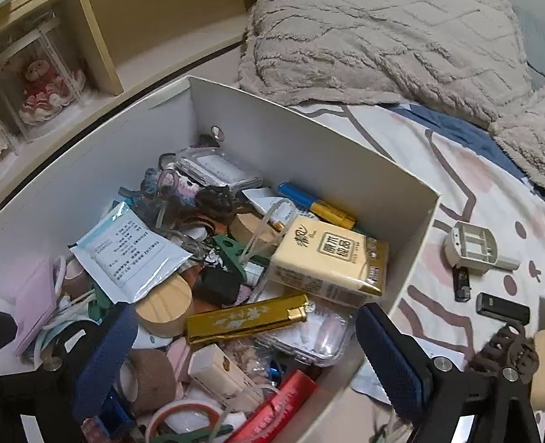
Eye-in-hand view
1. What's the range from the camera to pixel (266, 165), in cm?
27.5
2. pixel (391, 133) further than 20cm from cam
Yes or no?
Yes
3. I need to know which of pixel (167, 174) and pixel (366, 405) is farther from the camera.
pixel (167, 174)
4. What is the true 3D distance from pixel (400, 338) to pixel (266, 165), in cm?
22.3
5. distance camera pixel (400, 338)
Report lengths in cm.
7.8
6. i need the depth for pixel (351, 414)
Report lengths in cm.
17.9
7. What's the depth of pixel (196, 382) in this frame, in cm?
14.8
